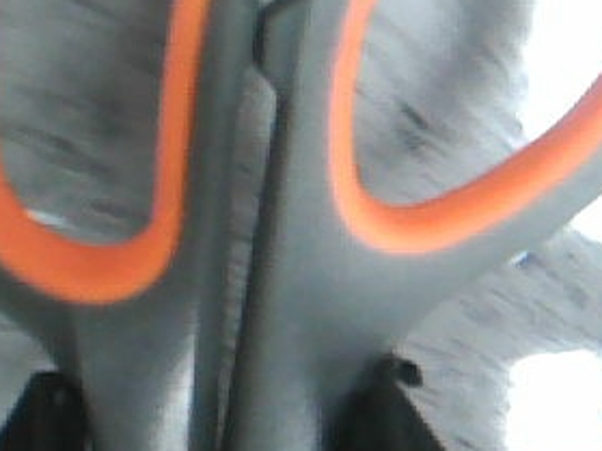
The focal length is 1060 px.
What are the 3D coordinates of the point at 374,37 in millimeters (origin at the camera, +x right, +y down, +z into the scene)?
(11, -28, 157)

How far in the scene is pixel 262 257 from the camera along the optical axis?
0.11m

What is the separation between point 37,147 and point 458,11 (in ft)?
0.22

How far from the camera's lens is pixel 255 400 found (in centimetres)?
11.8

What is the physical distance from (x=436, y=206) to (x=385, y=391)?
2.0 cm

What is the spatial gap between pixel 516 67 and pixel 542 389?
0.05 m

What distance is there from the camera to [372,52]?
15.7 centimetres

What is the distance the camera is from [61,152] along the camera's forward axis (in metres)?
0.16

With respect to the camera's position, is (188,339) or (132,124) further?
(132,124)

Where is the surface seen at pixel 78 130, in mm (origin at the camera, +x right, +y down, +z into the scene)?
(-34, -15, 162)

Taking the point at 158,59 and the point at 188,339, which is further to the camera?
the point at 158,59

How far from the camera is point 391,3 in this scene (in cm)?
15.6

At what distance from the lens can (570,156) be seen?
11.2 cm

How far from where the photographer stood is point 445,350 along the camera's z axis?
0.546 feet

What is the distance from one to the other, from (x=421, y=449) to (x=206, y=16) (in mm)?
46

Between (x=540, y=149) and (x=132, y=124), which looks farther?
(x=132, y=124)

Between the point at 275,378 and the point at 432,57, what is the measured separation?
6.2cm

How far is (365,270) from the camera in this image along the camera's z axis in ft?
0.38

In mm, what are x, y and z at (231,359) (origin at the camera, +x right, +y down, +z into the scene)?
(-8, 16, 127)

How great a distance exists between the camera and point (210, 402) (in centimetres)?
12.0
